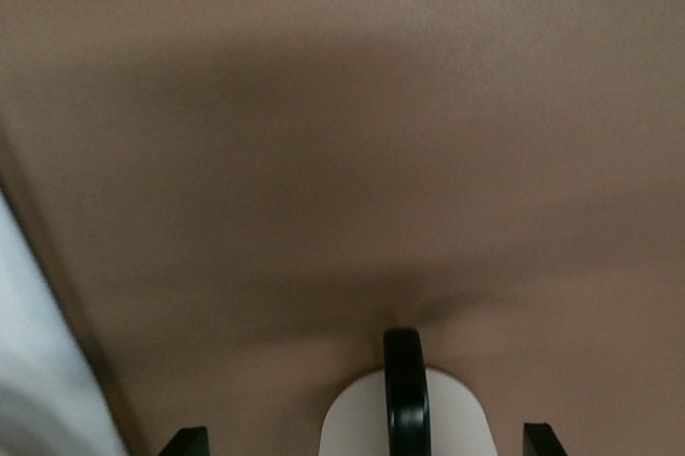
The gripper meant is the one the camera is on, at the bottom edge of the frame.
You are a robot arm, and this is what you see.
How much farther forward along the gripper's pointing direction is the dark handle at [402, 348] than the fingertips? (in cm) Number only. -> 7
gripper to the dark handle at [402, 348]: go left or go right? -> right
